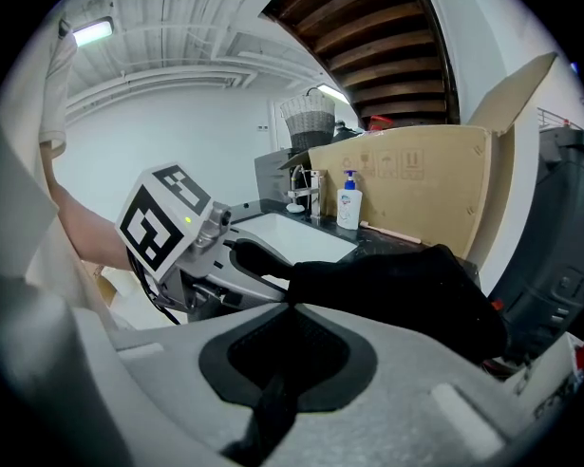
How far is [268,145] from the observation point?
7.873ft

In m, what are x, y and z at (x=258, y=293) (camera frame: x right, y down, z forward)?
(-0.030, 0.054, 0.123)

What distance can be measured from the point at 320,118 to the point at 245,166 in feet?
5.83

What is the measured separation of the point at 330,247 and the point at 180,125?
8.447 ft

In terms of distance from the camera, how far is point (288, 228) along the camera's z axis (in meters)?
0.60

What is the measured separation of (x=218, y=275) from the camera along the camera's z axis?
11.4 centimetres

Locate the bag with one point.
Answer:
[410,289]

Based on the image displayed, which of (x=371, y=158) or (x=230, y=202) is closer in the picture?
(x=371, y=158)

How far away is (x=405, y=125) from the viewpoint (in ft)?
4.55

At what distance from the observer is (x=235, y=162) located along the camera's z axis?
2.17 meters

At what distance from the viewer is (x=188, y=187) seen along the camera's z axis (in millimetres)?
114

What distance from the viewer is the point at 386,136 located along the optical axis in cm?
26.2

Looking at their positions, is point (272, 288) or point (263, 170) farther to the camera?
point (263, 170)

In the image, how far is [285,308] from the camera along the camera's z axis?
0.10 m

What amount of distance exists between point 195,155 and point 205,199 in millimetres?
2405

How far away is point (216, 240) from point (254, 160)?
4.123ft

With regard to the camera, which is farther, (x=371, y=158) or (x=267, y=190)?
(x=267, y=190)

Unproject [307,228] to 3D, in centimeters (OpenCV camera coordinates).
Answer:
(5.3, -1.8, 50.1)
